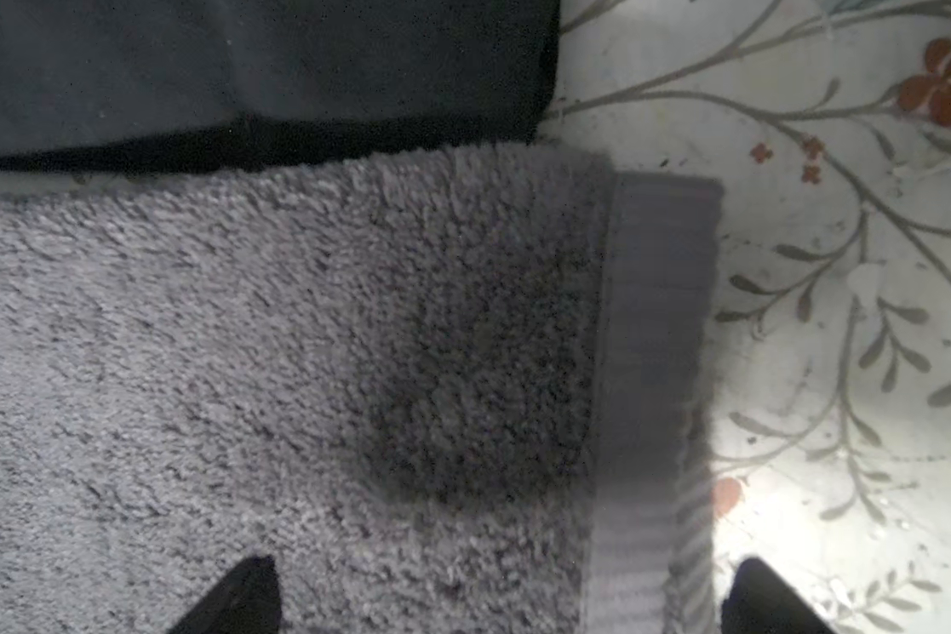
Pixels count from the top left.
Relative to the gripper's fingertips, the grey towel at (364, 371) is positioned 1.0 inches left, 0.9 inches up and 1.1 inches forward.
